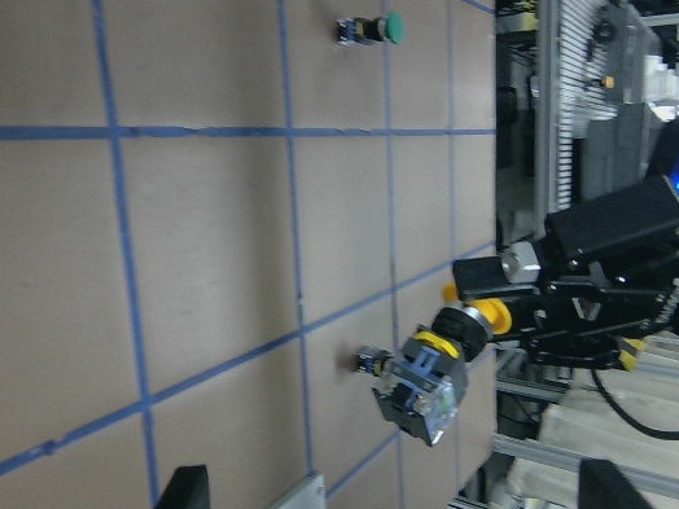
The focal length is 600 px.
[request] how far apart the spot at <311, 485> and the spot at <591, 55>
[A] 182cm [B] 87cm
[reply] A
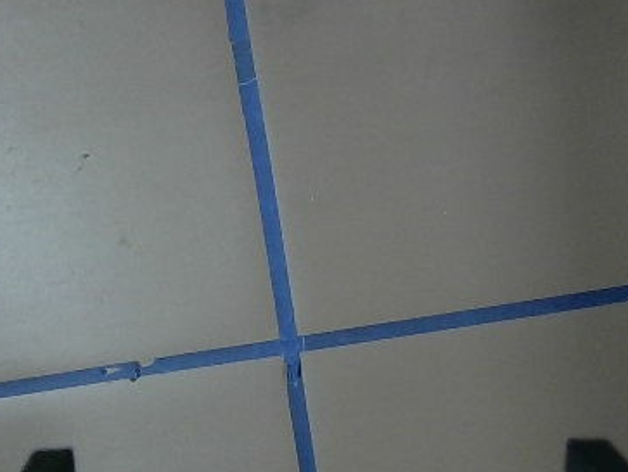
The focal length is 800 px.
[request] how far apart the spot at <435, 298> and the spot at <516, 265>
[A] 7cm [B] 14cm [C] 5cm [D] 10cm
[reply] C
